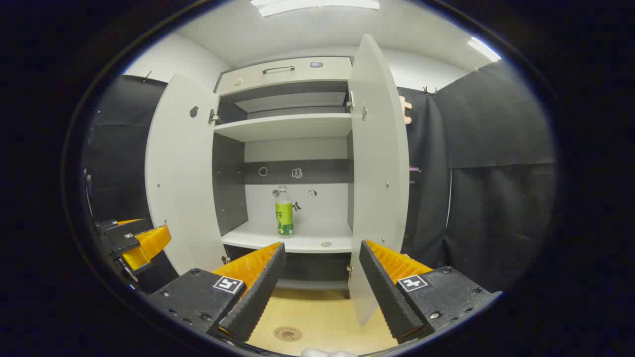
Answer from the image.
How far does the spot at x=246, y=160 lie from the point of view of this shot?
The spot at x=246, y=160 lies at roughly 69.2 centimetres from the camera.
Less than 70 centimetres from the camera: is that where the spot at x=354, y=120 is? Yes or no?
Yes.
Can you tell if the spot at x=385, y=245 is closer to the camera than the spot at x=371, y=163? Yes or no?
Yes.
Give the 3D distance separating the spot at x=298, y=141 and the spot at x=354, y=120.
The distance of the spot at x=298, y=141 from the spot at x=354, y=120 is about 33.7 centimetres.
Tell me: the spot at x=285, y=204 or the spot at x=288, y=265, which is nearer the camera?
Between the spot at x=285, y=204 and the spot at x=288, y=265, the one more in the foreground is the spot at x=285, y=204.
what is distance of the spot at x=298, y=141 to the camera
The depth of the spot at x=298, y=141 is 67.7 centimetres.
